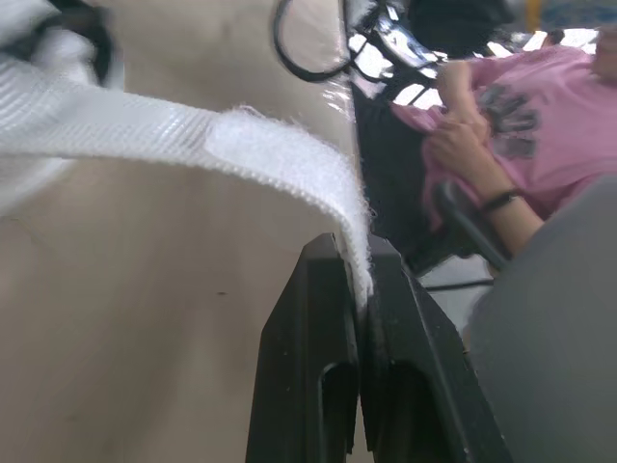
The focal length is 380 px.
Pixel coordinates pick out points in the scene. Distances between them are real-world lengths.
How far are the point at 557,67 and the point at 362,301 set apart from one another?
97.4 centimetres

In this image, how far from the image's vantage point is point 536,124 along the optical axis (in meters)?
0.778

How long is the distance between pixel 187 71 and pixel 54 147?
0.186 m

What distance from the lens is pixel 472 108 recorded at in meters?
0.808

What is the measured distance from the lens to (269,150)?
66mm

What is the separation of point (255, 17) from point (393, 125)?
0.614 m

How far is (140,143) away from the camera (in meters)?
0.063

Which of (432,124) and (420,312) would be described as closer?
(420,312)

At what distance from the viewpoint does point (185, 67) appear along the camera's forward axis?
227 mm

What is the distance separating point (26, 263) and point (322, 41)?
294 mm

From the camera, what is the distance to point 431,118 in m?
0.839

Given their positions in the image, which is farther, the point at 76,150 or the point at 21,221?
the point at 21,221

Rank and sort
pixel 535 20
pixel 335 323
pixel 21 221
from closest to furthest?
pixel 335 323
pixel 21 221
pixel 535 20

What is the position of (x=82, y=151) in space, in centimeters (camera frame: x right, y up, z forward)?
(-3.8, 1.3, 6.2)

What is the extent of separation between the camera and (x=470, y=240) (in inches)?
24.65

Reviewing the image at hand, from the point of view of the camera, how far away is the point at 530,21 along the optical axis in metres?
0.236

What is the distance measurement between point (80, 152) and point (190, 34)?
225mm

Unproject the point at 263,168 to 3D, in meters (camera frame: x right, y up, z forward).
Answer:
(-0.008, 0.010, 0.064)

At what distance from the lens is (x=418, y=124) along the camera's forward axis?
84.4cm

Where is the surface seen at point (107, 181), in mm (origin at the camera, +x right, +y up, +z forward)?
(-81, 19, 152)

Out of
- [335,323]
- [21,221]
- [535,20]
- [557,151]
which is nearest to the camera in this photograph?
[335,323]

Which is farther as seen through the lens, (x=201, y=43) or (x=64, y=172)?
(x=201, y=43)

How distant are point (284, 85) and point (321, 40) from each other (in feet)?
0.273
